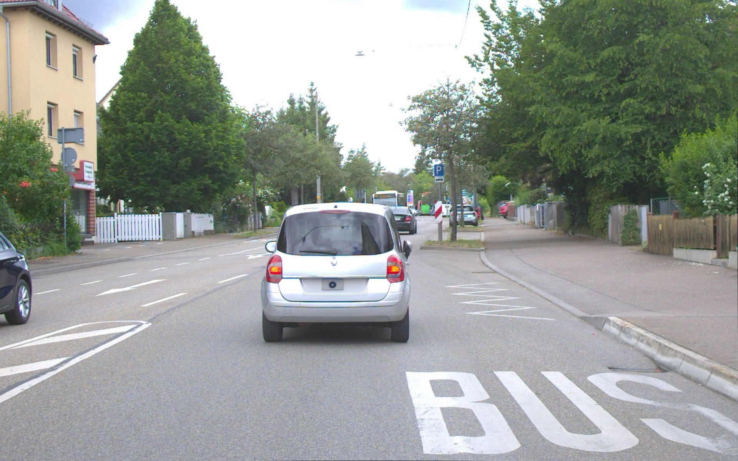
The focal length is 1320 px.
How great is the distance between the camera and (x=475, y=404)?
10.2m

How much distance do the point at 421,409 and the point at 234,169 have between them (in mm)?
60571

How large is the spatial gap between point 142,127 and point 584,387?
181 feet

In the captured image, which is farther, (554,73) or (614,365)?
(554,73)

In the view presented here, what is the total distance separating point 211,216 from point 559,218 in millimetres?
18872

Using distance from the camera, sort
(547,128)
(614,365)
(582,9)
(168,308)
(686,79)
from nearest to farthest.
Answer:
(614,365) → (168,308) → (686,79) → (582,9) → (547,128)

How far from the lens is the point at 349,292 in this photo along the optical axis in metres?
13.8

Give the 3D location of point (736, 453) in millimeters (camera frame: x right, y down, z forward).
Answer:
(2338, 1428, 8320)

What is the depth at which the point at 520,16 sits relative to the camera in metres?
46.1

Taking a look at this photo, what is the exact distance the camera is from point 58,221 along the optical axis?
42.9m

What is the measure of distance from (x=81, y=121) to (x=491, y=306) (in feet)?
125

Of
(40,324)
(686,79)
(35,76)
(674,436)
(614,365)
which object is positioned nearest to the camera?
(674,436)

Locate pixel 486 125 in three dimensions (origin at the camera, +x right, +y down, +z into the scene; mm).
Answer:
(4041, -3381, 44405)

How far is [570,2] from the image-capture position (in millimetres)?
44927

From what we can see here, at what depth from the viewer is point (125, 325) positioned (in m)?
17.5

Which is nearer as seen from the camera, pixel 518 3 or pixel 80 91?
pixel 518 3

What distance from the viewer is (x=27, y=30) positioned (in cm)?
4998

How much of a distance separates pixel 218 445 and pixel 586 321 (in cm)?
1010

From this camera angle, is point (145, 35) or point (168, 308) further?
point (145, 35)

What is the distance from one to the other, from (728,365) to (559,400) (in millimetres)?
1877

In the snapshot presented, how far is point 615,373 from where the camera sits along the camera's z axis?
1224cm

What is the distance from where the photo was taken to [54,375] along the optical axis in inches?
473

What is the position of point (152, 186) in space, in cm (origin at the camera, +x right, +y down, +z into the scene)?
(-1054, -192, 6486)
